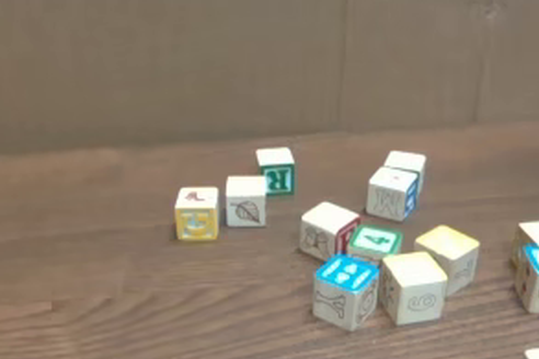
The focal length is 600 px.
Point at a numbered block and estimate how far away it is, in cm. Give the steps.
Location: (348, 275)
Endpoints: (314, 279), (376, 303)
Apparent size = √((376 - 314)² + (303 - 279)²) = 66 px
Real size ≈ 4.0 cm
Distance = focal length · real size / apparent size = 600 · 4.0 / 66 = 36.4 cm
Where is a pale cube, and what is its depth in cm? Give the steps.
Location: (446, 243)
Endpoints: (435, 228), (470, 280)
Apparent size = √((470 - 435)² + (280 - 228)²) = 63 px
Real size ≈ 4.0 cm
Distance = focal length · real size / apparent size = 600 · 4.0 / 63 = 38.1 cm
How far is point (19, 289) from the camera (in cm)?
41.2
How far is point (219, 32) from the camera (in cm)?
58.4
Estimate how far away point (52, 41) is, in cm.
58.6
